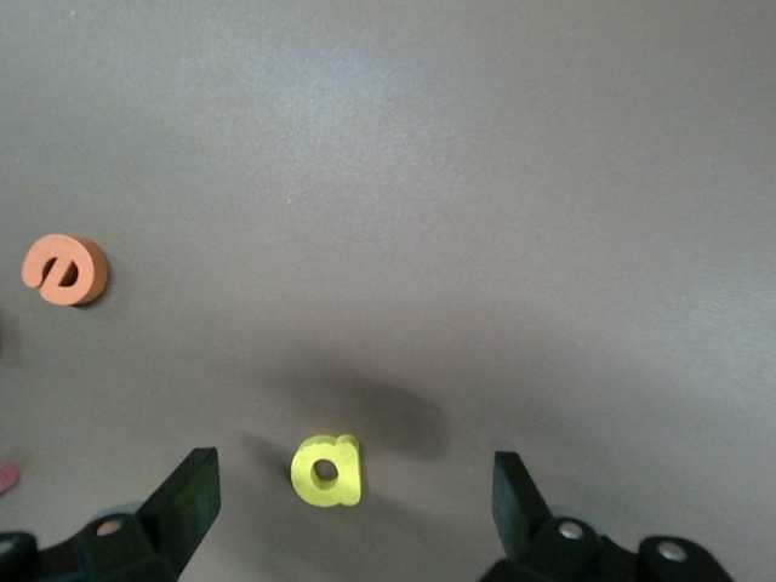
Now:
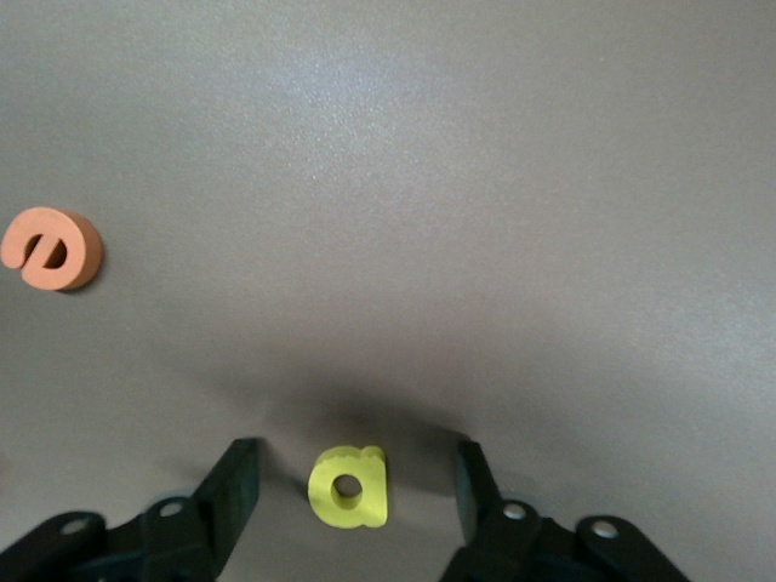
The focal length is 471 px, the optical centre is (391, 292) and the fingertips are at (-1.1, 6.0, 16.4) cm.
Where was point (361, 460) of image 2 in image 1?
[337, 446]
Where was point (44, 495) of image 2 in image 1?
[62, 484]
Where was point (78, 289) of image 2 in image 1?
[88, 303]
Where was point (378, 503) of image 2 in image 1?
[352, 484]
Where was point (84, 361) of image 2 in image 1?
[94, 366]
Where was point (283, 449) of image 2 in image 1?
[269, 437]
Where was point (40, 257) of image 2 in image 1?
[55, 277]
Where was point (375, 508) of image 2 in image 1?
[349, 488]
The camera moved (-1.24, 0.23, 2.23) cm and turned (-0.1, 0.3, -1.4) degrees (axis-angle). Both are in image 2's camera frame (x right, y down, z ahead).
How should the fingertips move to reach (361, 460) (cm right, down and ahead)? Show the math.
Same point in image 1: (337, 446)
Lens distortion: small
With the camera's turn undone = (337, 446) rotated by (0.1, -0.3, 1.4) degrees = (331, 444)
Parallax in x = 331 - 361 = -30 px
Pixels from centre = 331 - 391 = -60 px
Depth = (focal length * move right - pixels from centre * move ahead) / parallax = (471 * (-1.24) - (-60) * 2.23) / (-30) = (-584.04 - (-133.8)) / (-30) = -450.24 / (-30) = 15.0 cm
Right of the camera = (x - centre x) * depth / focal length = (361 - 391) * 15.0 / 471 = -1.0 cm
Down from the camera = (y - centre y) * depth / focal length = (460 - 292) * 15.0 / 471 = 5.4 cm
From the fingertips = (right, down, depth) - fingertips = (-1.0, 5.4, 15.0) - (-1.1, 6.0, 16.4) = (0.1, -0.6, -1.4) cm
Is that point where the fingertips would close? yes
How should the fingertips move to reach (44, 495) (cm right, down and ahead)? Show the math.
Same point in image 1: (62, 484)
Lens distortion: small
With the camera's turn undone = (62, 484) rotated by (0.1, -0.3, 1.4) degrees = (54, 476)
Parallax in y = 476 - 495 = -19 px
Pixels from centre = 476 - 292 = 184 px
Depth = (focal length * move down - pixels from centre * move ahead) / parallax = (471 * 0.23 - 184 * 2.23) / (-19) = (108.33 - 410.32) / (-19) = -301.99 / (-19) = 15.9 cm
Right of the camera ≈ -11.9 cm
Down from the camera ≈ 6.9 cm
From the fingertips = (right, down, depth) - fingertips = (-11.9, 6.9, 15.9) - (-1.1, 6.0, 16.4) = (-10.8, 0.9, -0.5) cm
Is that point where the fingertips would close? no
